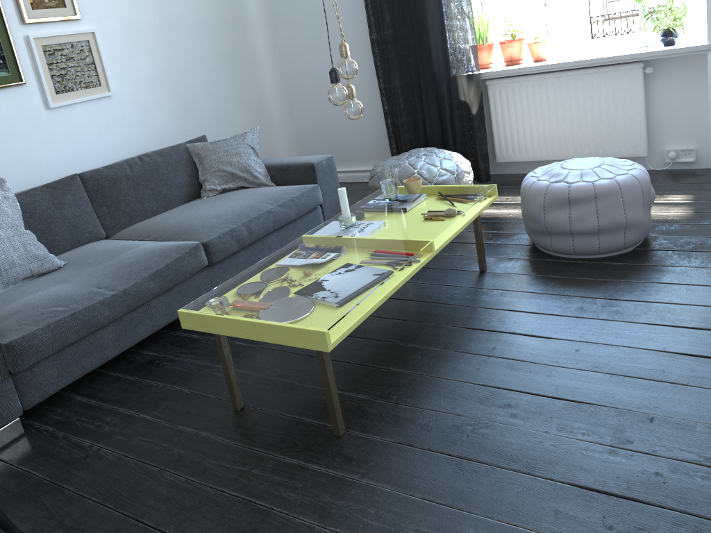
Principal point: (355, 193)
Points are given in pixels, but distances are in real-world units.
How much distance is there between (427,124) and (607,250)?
1903 millimetres

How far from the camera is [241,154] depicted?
3748mm

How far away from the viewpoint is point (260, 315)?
11.0 m

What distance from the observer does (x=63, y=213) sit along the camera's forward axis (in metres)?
3.08

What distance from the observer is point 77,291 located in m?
2.45

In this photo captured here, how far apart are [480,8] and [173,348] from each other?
3.31 meters

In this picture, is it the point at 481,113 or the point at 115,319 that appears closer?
the point at 115,319

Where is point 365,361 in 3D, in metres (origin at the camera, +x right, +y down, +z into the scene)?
(0.04, 0.62, 2.27)

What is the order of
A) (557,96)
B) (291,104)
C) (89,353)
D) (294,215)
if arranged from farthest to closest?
(291,104)
(557,96)
(294,215)
(89,353)

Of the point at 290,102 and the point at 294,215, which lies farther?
the point at 290,102

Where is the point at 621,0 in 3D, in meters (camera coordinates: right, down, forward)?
(1.73, -1.25, 3.97)

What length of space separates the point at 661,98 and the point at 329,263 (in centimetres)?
792

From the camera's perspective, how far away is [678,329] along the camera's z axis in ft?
6.93

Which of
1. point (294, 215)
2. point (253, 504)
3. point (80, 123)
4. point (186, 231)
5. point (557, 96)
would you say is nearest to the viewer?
point (253, 504)

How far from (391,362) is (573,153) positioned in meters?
2.46

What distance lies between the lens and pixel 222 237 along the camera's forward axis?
9.69 feet

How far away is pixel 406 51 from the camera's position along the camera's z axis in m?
4.33

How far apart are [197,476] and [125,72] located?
281 centimetres

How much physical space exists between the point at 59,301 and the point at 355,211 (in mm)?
9952

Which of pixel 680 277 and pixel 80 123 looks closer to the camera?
pixel 680 277

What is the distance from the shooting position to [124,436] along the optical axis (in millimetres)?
2066

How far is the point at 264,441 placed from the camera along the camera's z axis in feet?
6.26

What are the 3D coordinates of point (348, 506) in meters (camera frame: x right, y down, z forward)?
(-0.02, 0.81, 1.58)
